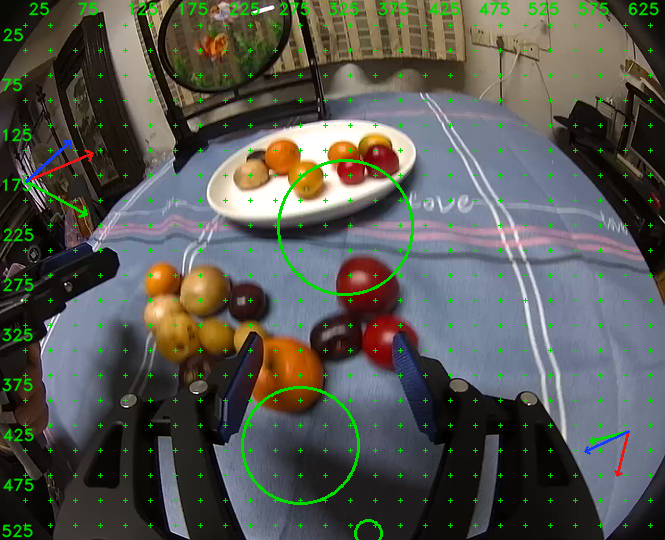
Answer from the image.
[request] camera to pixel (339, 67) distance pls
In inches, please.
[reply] 32.3
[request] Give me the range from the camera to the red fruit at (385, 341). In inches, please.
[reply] 5.2
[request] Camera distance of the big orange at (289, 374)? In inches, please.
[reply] 4.8
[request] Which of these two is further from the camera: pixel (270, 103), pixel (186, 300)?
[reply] pixel (270, 103)
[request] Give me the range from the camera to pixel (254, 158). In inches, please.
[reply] 12.6
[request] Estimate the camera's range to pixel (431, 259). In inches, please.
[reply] 7.4
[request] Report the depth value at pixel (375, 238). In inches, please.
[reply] 8.4
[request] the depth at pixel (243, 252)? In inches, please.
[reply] 9.2
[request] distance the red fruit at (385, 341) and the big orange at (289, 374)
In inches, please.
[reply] 2.1
